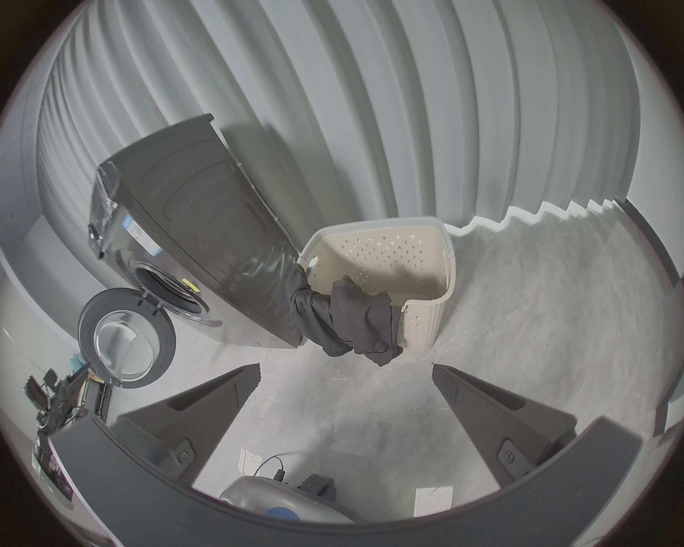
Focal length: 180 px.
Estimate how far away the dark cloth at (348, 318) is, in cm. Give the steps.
Physical size ≈ 25.0 cm
Edge pixels: (289, 304), (398, 330)
Apparent size = √((398 - 289)² + (330 - 304)²) = 112 px
Depth = focal length · physical size / apparent size = 180 · 25.0 / 112 = 40.2 cm
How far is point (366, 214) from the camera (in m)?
0.856
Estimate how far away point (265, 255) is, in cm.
62.5
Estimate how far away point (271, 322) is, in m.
0.597
